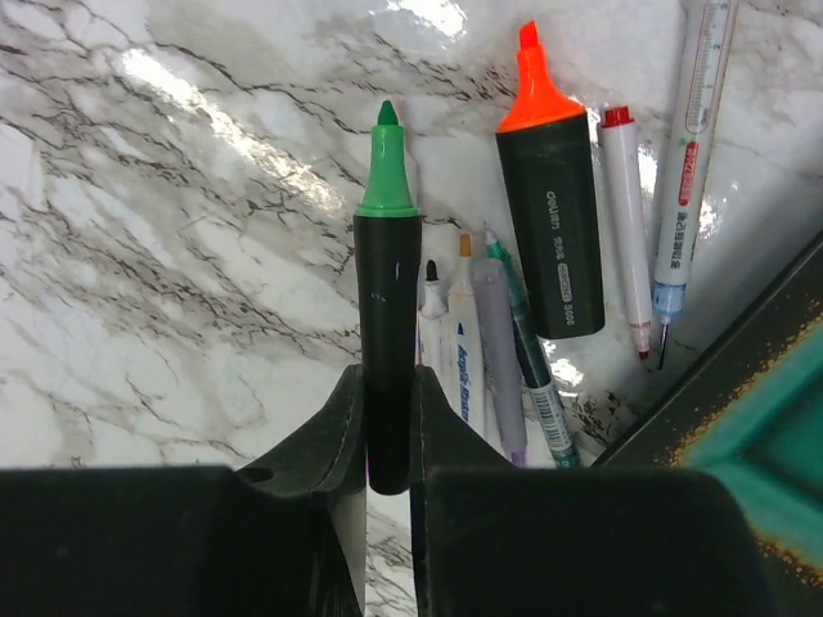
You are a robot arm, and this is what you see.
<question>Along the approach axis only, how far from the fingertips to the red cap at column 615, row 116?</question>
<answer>For the fingertips to be even with the red cap at column 615, row 116, the arm must advance 0.059 m.</answer>
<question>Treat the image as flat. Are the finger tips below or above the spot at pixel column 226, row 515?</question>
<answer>In the image, the finger tips are above the spot at pixel column 226, row 515.</answer>
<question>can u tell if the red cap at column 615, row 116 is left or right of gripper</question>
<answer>Aligning the TCP with the red cap at column 615, row 116 requires a shift to the right.</answer>
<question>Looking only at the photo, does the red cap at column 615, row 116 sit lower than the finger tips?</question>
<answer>No.</answer>
